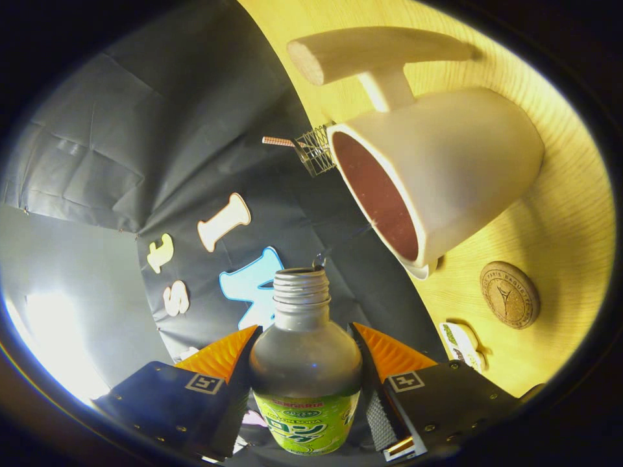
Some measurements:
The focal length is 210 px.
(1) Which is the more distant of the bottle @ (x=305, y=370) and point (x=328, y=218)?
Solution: point (x=328, y=218)
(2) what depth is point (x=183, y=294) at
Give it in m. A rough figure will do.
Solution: 0.85
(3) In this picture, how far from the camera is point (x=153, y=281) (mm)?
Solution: 981
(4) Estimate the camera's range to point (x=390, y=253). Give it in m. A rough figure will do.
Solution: 0.61
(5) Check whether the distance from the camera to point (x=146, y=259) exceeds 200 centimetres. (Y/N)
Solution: N
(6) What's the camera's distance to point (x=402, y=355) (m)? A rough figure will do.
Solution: 0.08
